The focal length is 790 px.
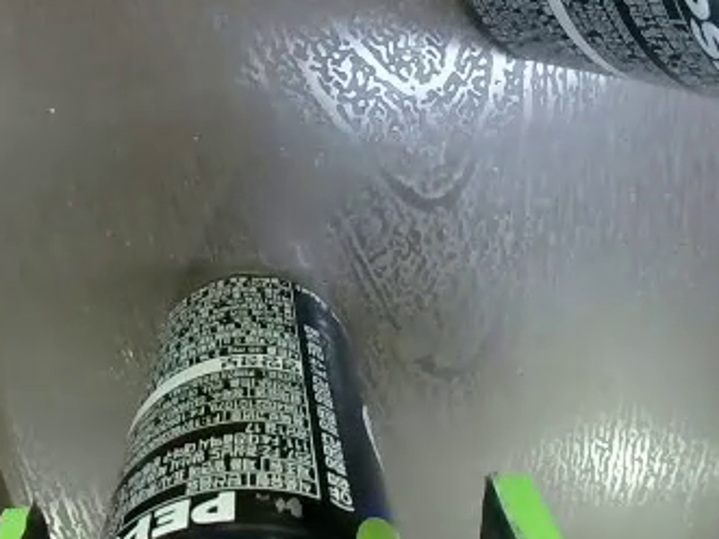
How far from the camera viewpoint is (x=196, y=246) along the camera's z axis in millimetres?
203

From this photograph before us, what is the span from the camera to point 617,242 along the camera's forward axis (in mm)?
223

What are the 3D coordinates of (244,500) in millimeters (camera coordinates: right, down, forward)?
(-16, 34, 111)

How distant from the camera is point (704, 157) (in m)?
0.22

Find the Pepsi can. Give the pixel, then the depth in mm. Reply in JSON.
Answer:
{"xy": [229, 396], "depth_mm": 146}

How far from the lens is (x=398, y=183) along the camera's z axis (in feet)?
0.68

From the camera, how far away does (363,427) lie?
0.15m

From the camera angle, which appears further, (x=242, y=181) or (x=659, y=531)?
(x=659, y=531)

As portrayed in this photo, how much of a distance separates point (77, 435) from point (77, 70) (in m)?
0.10

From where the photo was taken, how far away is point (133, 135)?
0.629 feet

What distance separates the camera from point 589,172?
0.21 m

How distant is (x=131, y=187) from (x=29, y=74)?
0.04 meters

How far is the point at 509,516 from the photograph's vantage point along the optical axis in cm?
12.6

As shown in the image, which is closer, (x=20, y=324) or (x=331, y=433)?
(x=331, y=433)

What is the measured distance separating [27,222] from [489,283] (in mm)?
127

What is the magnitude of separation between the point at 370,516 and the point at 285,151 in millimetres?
108

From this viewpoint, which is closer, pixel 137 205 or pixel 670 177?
pixel 137 205

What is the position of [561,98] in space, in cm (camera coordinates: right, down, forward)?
(5.6, -4.6, 20.7)
